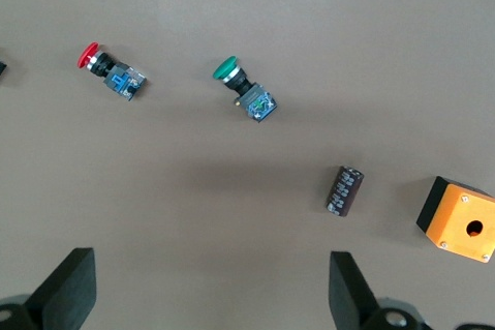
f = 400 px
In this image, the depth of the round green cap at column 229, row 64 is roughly 0.49 metres.
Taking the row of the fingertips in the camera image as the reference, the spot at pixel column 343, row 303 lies below it.
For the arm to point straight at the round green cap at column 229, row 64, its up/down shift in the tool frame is 0.08 metres up.
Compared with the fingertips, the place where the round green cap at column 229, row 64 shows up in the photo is higher.
